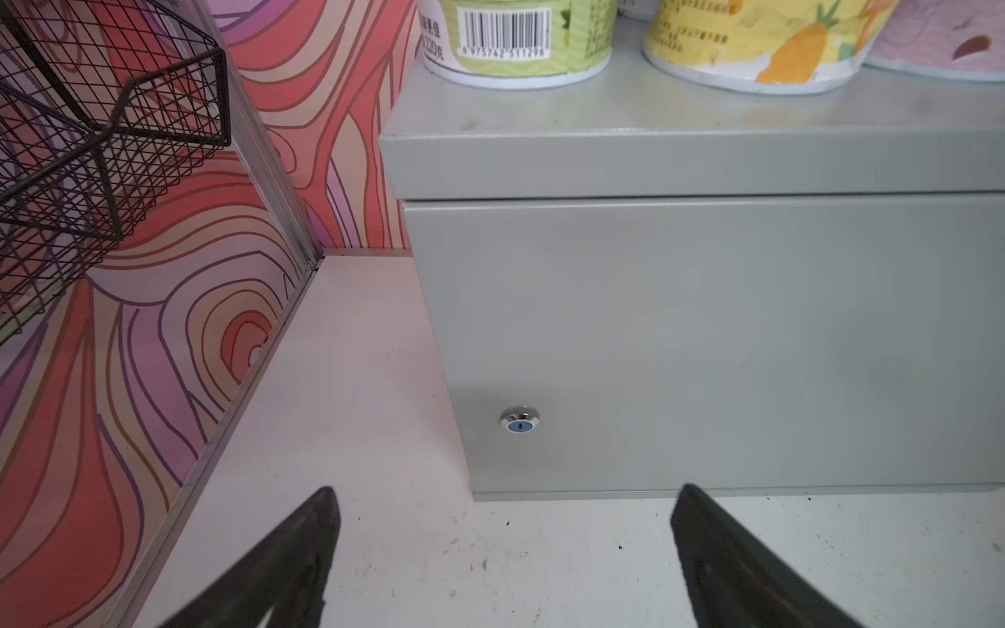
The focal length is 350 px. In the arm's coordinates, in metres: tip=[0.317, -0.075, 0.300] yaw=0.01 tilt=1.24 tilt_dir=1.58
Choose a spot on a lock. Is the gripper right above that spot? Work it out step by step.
Lock: pixel (519, 422)
Going straight down, the gripper lands at: (497, 624)
Gap right in the picture ≈ 0.013 m
Gap up in the picture ≈ 0.081 m
Picture right, in the arm's axes = (cos(yaw), sin(yaw)) = (cos(0.01), sin(0.01)) = (1.000, 0.010)
Picture up, in the arm's axes = (-sin(yaw), cos(yaw)) = (-0.010, 1.000)
Move = gap right × picture right + gap up × picture up = 0.013 × (1.000, 0.010) + 0.081 × (-0.010, 1.000) = (0.012, 0.081) m
New position = tip + move = (0.317, -0.075) + (0.012, 0.081) = (0.329, 0.006) m
Length of the move = √(0.012² + 0.081²) = 0.082 m
Lined up (within 0.02 m)? 0.082 ≥ 0.02, so no
